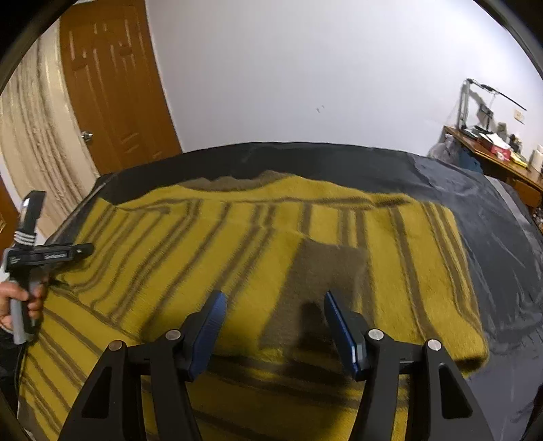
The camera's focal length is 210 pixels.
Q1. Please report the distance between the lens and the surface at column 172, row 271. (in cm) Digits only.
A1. 16.6

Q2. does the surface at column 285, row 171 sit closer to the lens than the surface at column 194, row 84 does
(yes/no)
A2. yes

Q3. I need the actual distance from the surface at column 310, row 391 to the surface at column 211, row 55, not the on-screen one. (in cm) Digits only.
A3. 177.9

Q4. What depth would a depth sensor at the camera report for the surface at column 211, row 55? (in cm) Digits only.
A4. 109.4

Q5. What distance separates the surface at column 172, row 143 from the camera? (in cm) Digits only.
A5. 165.3

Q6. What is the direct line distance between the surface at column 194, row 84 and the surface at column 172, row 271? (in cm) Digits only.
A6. 171.9

